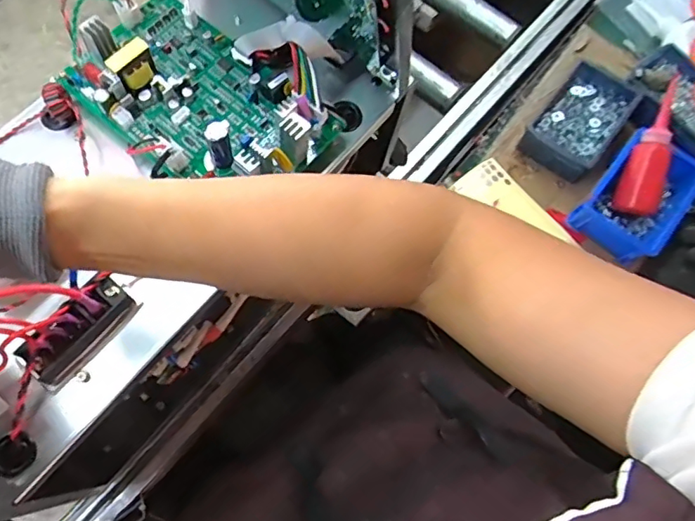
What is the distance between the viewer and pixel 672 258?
28.63 inches

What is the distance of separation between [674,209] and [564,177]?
0.137 meters

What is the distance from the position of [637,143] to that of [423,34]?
640 mm

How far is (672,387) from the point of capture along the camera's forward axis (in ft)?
0.730

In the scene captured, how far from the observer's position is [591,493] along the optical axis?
25.4cm

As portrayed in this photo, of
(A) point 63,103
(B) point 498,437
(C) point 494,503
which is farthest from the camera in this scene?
(B) point 498,437

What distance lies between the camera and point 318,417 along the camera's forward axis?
2.462 feet

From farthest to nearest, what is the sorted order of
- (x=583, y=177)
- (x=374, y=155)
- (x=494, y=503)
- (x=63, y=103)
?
(x=583, y=177) > (x=374, y=155) > (x=63, y=103) > (x=494, y=503)

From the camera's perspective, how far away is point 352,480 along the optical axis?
529 millimetres

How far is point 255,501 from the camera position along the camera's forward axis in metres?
0.609

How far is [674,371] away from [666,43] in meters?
0.797

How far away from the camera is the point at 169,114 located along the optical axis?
1.373ft

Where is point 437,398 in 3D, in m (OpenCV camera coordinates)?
(0.098, 0.152, 0.604)

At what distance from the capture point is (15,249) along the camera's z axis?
22.5 centimetres

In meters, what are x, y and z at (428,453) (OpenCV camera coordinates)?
(0.077, 0.186, 0.528)

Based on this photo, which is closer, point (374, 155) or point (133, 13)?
point (133, 13)

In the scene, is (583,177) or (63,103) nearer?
(63,103)

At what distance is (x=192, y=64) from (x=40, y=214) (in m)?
0.250

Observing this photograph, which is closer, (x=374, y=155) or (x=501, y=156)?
(x=374, y=155)

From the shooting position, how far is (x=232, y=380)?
2.053ft

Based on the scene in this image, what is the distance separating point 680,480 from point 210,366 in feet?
1.616

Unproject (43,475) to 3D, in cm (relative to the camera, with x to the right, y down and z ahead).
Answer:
(-21.6, 15.3, 36.6)

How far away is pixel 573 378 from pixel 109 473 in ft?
1.591
